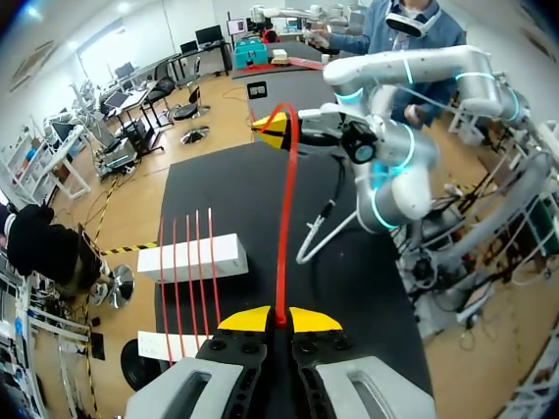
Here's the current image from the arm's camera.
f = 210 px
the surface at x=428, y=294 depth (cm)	97
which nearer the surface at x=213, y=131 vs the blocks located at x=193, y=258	blocks located at x=193, y=258
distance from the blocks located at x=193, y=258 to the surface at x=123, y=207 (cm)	197
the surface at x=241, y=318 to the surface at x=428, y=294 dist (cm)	137
